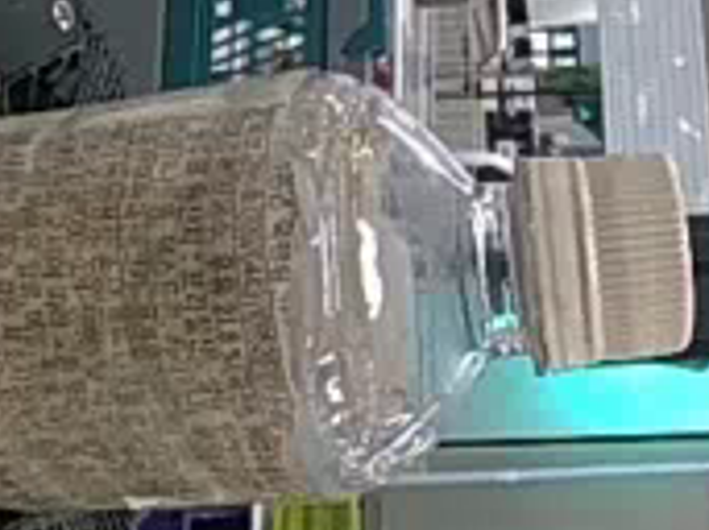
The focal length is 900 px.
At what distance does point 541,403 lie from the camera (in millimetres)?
2256

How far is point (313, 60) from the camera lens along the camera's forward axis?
63.2 cm

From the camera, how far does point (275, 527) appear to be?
2.02m

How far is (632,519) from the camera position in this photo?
6.917ft

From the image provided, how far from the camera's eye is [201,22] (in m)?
0.32

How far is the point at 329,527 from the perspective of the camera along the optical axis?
1979 millimetres

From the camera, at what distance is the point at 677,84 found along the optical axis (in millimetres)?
1618
